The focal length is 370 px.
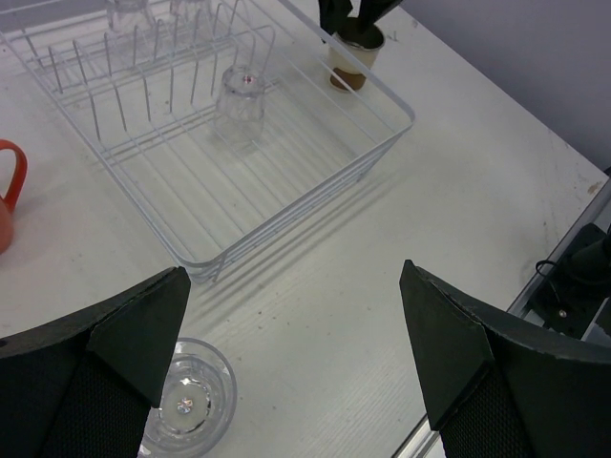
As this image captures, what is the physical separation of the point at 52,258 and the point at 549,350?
0.43 metres

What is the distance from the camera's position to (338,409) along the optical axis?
36.2cm

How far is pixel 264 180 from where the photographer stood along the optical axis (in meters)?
0.47

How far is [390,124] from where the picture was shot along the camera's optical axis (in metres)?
0.57

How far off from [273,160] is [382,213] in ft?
0.52

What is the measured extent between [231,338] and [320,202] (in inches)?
7.62

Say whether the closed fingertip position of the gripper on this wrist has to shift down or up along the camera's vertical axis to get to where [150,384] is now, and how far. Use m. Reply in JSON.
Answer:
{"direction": "down", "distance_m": 0.023}

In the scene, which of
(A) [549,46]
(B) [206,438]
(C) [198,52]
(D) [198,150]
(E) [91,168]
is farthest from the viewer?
(A) [549,46]

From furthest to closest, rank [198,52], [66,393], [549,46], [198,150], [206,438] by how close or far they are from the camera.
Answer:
[549,46]
[198,52]
[198,150]
[206,438]
[66,393]

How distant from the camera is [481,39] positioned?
717mm

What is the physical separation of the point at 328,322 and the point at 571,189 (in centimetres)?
47.9

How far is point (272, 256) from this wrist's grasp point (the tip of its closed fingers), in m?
0.28

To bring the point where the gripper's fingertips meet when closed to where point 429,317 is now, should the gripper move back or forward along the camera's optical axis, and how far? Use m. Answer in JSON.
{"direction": "back", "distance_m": 0.035}

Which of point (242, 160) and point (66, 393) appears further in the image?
point (242, 160)

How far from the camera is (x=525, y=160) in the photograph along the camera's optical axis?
604 mm

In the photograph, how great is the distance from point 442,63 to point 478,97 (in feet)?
0.31

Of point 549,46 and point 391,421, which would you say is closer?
point 391,421

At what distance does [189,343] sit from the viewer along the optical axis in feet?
1.17

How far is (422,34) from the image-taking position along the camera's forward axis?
71.5cm

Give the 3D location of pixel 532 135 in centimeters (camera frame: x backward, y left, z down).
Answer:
(-64.4, -38.5, -16.9)

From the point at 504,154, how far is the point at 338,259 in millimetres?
361

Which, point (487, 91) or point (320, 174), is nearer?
point (320, 174)

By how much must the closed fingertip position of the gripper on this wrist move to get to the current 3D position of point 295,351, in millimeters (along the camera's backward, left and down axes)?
(-230, 8, 97)

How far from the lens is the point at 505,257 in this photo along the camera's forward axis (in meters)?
0.50

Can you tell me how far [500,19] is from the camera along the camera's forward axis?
0.68 metres

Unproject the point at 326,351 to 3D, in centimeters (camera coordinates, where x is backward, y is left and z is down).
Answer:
(-38.5, -1.5, 12.4)

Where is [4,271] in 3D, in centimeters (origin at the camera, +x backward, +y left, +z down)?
(-35.1, 29.3, 3.8)
